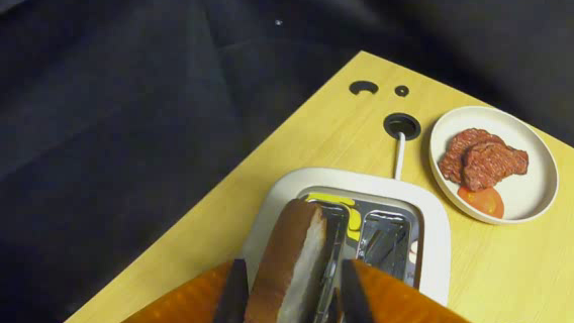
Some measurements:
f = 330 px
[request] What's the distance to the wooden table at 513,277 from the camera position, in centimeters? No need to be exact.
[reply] Its depth is about 30 cm.
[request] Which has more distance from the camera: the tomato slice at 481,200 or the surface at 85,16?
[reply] the surface at 85,16
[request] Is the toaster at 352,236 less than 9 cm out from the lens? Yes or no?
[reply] No
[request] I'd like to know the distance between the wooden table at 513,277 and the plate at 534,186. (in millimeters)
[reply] Best guess: 155 mm.
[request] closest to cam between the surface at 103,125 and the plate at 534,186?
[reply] Should be the plate at 534,186.
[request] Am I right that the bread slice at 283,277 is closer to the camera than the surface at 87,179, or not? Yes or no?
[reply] Yes
